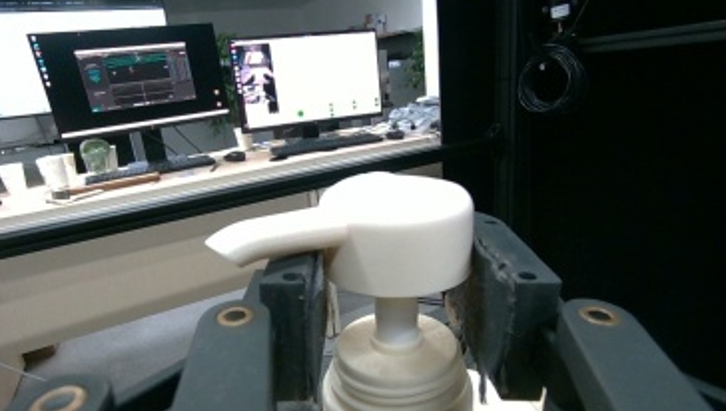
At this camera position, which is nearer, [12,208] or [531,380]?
[531,380]

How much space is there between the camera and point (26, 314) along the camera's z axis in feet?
4.092

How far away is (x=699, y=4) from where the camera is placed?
916mm

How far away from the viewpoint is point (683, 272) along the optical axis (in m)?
1.062

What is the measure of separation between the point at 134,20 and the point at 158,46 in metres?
2.708

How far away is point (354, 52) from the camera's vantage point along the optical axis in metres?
1.827

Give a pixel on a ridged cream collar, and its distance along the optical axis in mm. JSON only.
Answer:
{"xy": [395, 388], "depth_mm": 80}

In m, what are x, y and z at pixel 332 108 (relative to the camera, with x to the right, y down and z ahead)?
(-0.133, -0.412, 1.859)

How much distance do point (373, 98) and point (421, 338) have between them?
6.200 ft

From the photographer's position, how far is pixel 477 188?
1390 millimetres

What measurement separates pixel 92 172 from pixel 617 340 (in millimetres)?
1857

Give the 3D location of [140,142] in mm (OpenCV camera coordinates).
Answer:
(-896, -253, 1726)

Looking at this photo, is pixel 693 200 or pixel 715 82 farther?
pixel 693 200

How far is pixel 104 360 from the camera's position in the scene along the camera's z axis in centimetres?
176.7

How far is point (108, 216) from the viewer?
0.840m

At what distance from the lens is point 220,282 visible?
151.1 centimetres

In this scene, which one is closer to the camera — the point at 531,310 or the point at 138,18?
the point at 531,310

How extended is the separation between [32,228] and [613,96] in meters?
1.322
